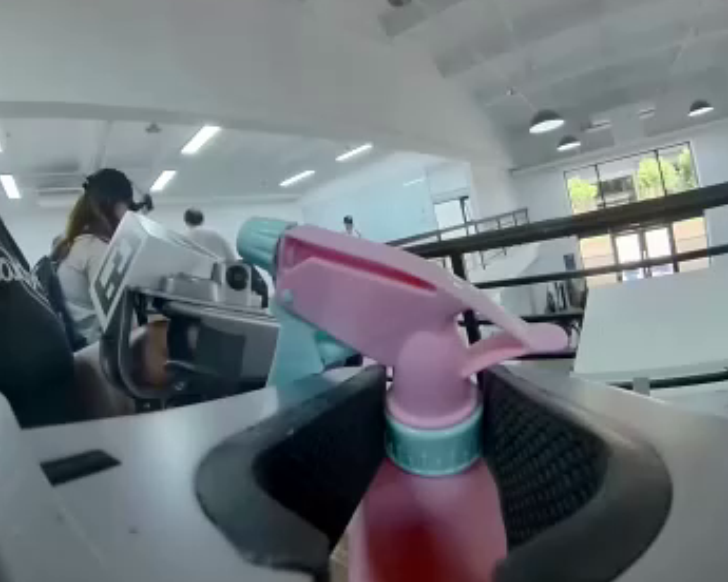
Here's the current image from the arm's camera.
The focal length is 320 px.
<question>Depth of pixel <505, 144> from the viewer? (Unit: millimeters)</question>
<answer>Around 6177 millimeters.</answer>
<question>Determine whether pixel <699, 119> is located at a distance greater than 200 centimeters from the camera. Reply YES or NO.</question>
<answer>YES.</answer>
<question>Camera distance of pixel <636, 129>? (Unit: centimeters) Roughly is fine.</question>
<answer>It's roughly 435 centimeters from the lens.</answer>
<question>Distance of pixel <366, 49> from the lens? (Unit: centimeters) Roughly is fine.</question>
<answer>Around 313 centimeters.</answer>
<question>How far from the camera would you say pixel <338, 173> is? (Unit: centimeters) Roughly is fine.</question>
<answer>Estimated at 669 centimeters.</answer>
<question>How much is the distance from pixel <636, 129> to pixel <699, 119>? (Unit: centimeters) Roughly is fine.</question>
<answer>Straight line: 160 centimeters.</answer>
